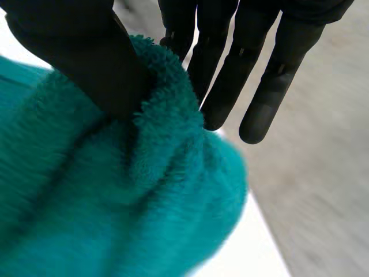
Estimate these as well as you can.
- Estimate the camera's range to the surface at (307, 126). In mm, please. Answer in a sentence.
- The surface at (307, 126) appears at a camera distance of 614 mm.
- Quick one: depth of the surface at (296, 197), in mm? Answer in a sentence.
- From the lens, the surface at (296, 197) is about 587 mm away.
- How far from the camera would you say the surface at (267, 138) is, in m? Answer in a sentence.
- Seen from the camera, the surface at (267, 138) lies at a depth of 0.666 m.
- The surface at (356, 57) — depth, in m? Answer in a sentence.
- The estimated depth of the surface at (356, 57) from the camera is 0.591 m.
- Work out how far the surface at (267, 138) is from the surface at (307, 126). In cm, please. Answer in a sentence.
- The 3D distance between the surface at (267, 138) and the surface at (307, 126) comes to 11.0 cm.
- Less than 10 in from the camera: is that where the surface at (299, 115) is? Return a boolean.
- False
